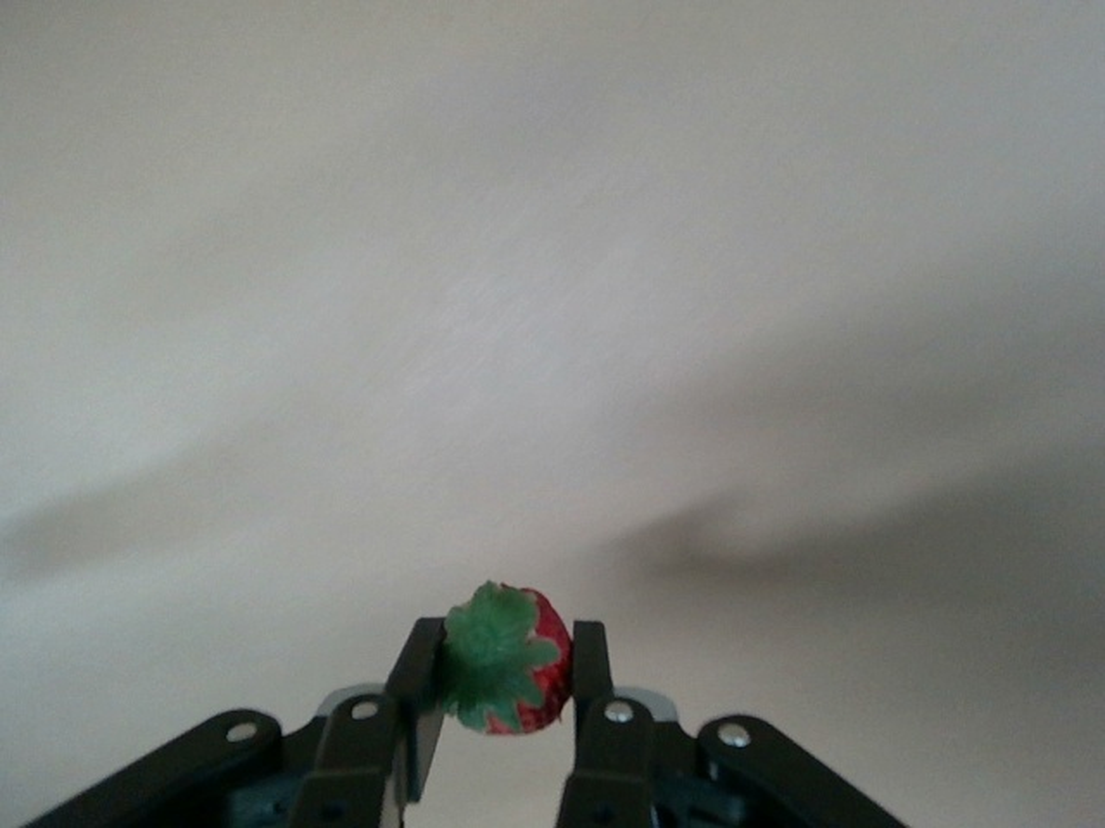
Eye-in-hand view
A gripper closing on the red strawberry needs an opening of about 2.8 centimetres.
